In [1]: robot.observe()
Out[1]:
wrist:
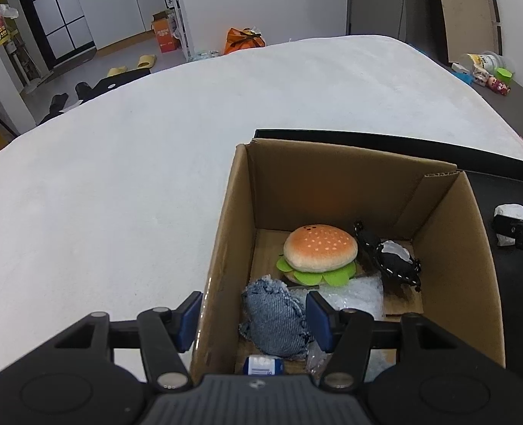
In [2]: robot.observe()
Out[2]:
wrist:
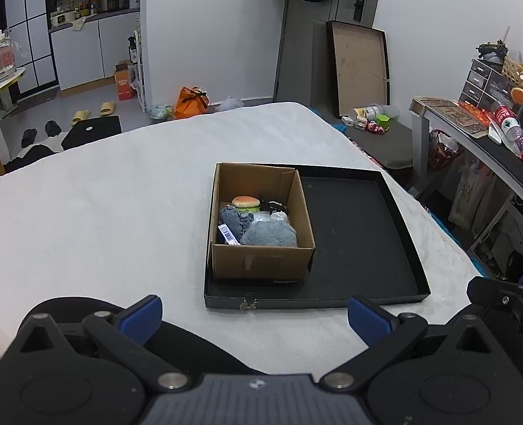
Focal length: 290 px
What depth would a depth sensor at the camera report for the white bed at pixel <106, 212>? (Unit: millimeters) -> roughly 528 millimeters
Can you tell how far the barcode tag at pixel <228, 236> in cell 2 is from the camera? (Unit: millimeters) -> roughly 429 millimeters
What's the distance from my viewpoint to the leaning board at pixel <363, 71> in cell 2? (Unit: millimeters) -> roughly 1023 millimeters
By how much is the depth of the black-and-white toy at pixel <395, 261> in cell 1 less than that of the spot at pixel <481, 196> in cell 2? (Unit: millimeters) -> 542 millimeters
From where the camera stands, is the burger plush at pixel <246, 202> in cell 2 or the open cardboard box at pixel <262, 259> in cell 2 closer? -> the open cardboard box
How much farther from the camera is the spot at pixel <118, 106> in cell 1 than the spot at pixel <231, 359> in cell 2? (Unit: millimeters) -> 78 millimeters
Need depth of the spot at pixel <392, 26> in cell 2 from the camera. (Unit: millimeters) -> roughly 937 millimeters
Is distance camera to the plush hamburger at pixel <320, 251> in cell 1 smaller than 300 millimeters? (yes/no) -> yes
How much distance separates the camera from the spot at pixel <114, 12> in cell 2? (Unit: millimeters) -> roughly 1808 millimeters
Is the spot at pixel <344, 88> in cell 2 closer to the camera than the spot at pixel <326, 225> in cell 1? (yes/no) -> no
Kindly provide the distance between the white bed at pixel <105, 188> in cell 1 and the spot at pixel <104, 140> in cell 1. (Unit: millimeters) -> roughly 106 millimeters
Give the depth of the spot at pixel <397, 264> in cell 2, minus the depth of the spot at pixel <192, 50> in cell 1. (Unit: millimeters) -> -756 millimeters
